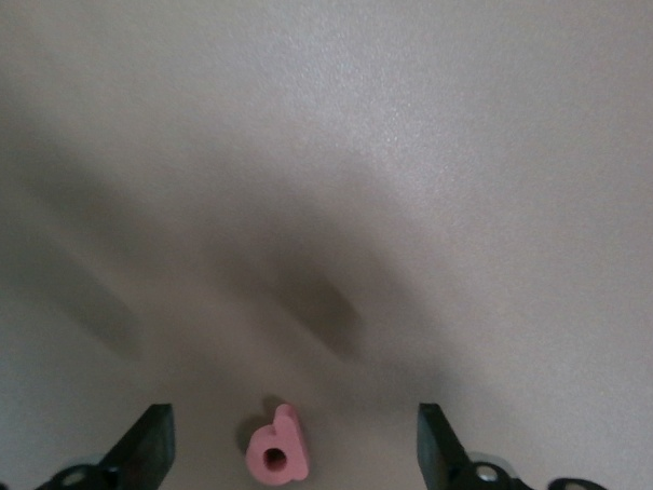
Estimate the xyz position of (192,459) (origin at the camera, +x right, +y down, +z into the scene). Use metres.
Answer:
(-0.060, 0.096, 0.183)

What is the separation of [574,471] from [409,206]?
0.141 meters

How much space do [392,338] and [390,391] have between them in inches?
0.95

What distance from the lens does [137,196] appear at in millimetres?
163

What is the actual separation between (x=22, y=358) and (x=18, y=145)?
0.089m

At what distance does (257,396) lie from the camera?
17.7cm

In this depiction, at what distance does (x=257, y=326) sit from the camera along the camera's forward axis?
0.172 m

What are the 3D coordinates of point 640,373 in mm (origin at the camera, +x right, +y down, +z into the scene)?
(133, 55, 175)

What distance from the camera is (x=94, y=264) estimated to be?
168 millimetres

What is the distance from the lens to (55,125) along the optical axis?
158mm

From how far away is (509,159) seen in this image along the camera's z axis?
16.0cm

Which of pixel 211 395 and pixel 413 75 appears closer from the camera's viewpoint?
pixel 413 75

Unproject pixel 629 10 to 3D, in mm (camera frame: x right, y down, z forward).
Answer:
(108, -83, 151)

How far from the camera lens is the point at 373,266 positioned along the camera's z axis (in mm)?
168

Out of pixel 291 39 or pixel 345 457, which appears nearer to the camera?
pixel 291 39

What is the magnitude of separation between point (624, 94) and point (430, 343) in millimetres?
119

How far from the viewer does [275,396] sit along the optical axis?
6.99 inches

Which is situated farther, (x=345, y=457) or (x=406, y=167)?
(x=345, y=457)

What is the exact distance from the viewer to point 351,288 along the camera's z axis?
0.554 ft

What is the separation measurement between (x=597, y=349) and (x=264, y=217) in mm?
148

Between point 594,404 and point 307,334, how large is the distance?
12.7 centimetres
